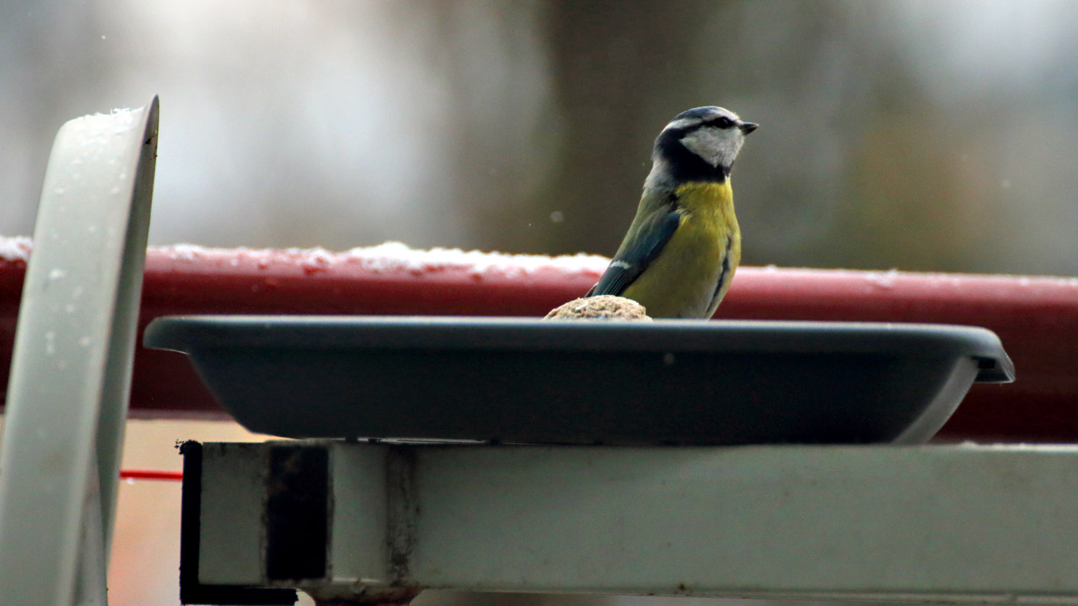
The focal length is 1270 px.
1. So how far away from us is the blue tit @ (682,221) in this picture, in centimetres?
Approximately 35 cm.
